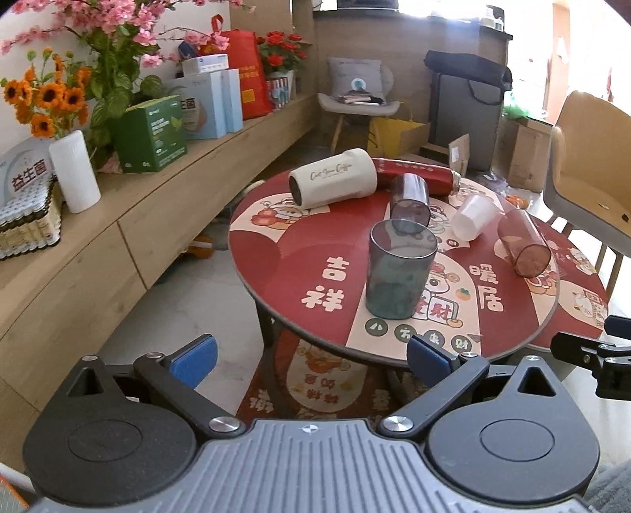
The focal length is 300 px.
Distance to the green box at x=152, y=134 exceeds distance to the white plastic cup at x=473, y=217 by how much? Roughly is fine.
Answer: Roughly 23cm.
How much distance separates the camera from the wooden bench at x=130, y=221? Roughly is fine.
Answer: Roughly 58cm.
From the camera, how far is the grey-blue translucent cup at x=398, y=269? Roughly is fine.
Answer: Roughly 26cm.
Give the depth of the round red table at x=276, y=272 relative to the camera. Roughly is fine.
Answer: Roughly 37cm.
am i right that the point at x=218, y=391 is further from camera than the reddish-brown translucent cup at x=523, y=245
Answer: Yes.
Camera distance of the smoky purple cup at x=410, y=200? Roughly is fine.
Answer: Roughly 40cm.
